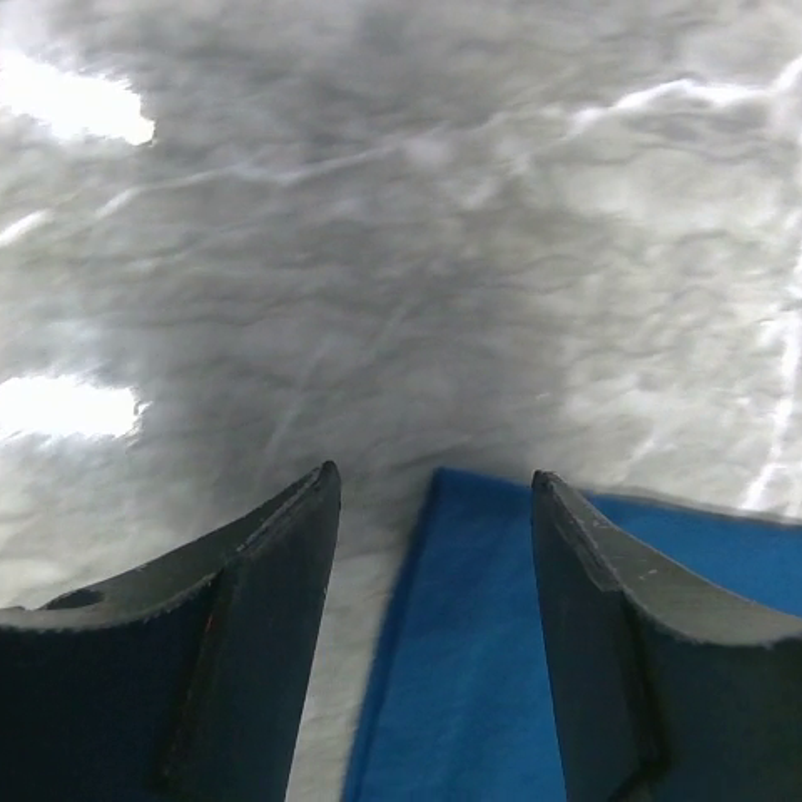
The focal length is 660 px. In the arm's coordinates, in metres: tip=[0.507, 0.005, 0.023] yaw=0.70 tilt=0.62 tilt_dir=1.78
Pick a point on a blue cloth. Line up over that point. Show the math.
Blue cloth: pixel (456, 709)
Spot straight below the gripper: (420, 465)
Error right in the picture ≈ 0.010 m
Error up in the picture ≈ -0.078 m
Picture right, in the arm's axes = (cos(yaw), sin(yaw)) = (cos(0.70), sin(0.70)) = (0.765, 0.644)
Picture up, in the arm's axes = (-sin(yaw), cos(yaw)) = (-0.644, 0.765)
Move = error right × picture right + error up × picture up = 0.010 × (0.765, 0.644) + (-0.078) × (-0.644, 0.765) = (0.058, -0.053) m
Goal = tip + move = (0.507, 0.005) + (0.058, -0.053) = (0.565, -0.048) m
Length of the move = √(0.058² + (-0.053)²) = 0.079 m
Already lined up (within 0.02 m)? 0.079 ≥ 0.02, so no
